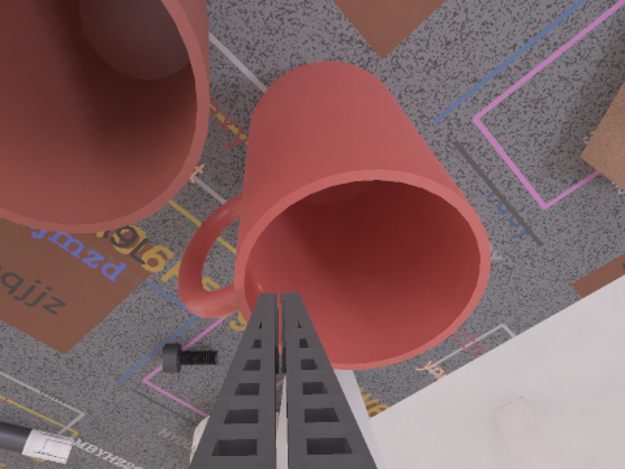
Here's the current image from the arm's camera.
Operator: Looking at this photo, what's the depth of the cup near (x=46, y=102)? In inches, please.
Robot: 6.3
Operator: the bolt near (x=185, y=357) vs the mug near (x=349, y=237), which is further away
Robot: bolt
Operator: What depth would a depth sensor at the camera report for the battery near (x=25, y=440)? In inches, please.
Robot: 13.1
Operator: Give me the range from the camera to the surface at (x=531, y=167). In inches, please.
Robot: 10.0
